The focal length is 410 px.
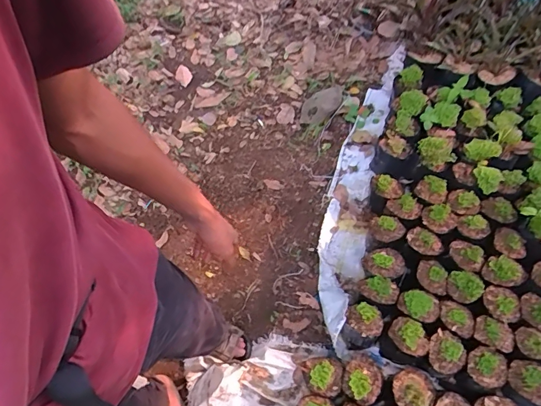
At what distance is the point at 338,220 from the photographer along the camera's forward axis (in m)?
1.512

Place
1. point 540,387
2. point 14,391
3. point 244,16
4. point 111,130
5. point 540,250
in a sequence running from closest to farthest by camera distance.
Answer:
point 14,391
point 111,130
point 540,387
point 540,250
point 244,16

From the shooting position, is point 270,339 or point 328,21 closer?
point 270,339

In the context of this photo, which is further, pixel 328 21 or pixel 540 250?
pixel 328 21

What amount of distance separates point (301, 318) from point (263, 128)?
37.09 inches

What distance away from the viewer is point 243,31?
92.58 inches

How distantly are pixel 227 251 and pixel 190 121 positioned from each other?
1474 millimetres

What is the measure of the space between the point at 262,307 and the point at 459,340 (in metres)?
0.624

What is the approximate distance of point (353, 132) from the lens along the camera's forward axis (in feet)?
5.667

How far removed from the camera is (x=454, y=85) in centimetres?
160.8

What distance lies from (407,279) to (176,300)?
0.863 meters

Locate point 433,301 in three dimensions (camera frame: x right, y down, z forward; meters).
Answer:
(0.478, 0.288, 1.200)

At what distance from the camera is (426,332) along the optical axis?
116.5cm

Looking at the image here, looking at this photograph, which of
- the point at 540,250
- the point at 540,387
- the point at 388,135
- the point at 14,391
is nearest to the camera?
the point at 14,391

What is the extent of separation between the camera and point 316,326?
130.2 centimetres

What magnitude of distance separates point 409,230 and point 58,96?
116.6cm

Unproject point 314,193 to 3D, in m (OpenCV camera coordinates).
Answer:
(0.177, -0.036, 1.645)

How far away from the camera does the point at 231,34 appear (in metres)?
2.316

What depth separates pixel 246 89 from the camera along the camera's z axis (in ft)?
6.780

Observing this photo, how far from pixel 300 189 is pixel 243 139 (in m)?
0.399

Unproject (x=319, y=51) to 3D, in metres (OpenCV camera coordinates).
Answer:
(0.255, -0.793, 2.144)

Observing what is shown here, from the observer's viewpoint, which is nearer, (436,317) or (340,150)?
(436,317)

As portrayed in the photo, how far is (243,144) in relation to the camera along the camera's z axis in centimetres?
187.4
